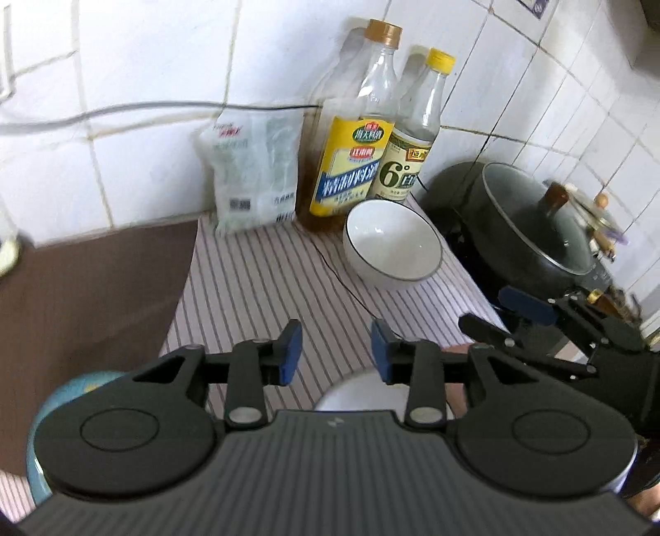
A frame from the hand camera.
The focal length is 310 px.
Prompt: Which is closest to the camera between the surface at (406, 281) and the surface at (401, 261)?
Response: surface at (406, 281)

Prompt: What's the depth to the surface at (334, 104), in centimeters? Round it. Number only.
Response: 29

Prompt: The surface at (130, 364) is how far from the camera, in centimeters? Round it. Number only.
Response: 23

